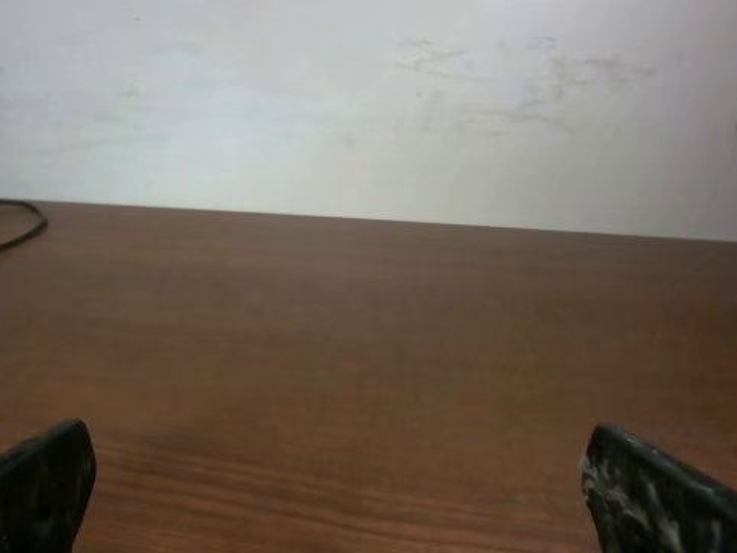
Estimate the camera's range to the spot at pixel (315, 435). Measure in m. 0.321 m.
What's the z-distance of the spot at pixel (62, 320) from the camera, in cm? 42.3 cm.
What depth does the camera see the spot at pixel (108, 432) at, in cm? 31.4 cm.
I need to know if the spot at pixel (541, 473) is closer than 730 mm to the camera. Yes.
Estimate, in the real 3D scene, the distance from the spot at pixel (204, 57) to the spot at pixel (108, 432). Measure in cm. 42.8 cm.
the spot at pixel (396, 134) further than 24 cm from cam Yes.
